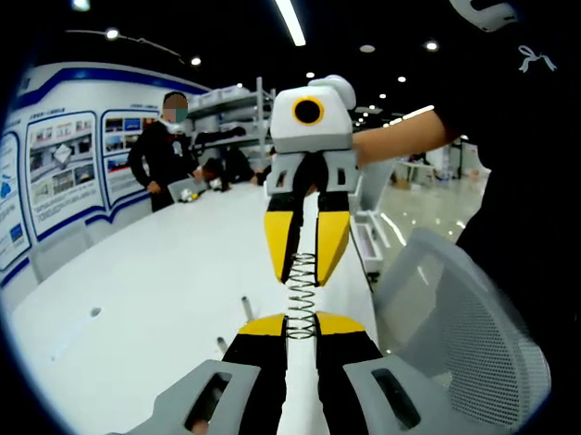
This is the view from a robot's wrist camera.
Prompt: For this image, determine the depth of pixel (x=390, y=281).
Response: 317 mm

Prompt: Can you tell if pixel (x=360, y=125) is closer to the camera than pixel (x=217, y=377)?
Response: no

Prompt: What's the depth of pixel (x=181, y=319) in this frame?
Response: 295 mm

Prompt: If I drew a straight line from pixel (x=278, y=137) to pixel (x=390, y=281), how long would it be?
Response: 311 mm

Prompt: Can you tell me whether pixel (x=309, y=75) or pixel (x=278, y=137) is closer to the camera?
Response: pixel (x=278, y=137)

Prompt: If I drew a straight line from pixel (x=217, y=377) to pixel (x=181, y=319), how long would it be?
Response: 335 mm

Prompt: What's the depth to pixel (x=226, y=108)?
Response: 2417 mm

